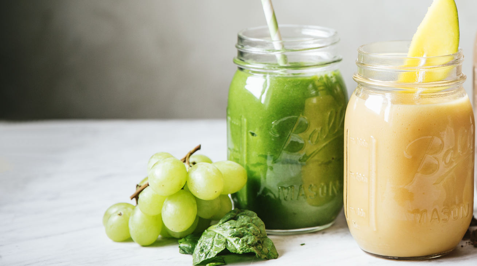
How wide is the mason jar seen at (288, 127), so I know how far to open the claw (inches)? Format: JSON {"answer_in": 3}
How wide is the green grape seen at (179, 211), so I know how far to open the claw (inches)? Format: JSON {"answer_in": 1}
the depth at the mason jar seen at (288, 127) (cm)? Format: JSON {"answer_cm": 51}
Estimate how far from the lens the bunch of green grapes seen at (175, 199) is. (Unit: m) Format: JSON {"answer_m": 0.50}
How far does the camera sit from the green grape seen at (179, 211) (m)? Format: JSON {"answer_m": 0.49}
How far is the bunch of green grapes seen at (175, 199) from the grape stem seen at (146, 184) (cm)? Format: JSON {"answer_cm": 3}
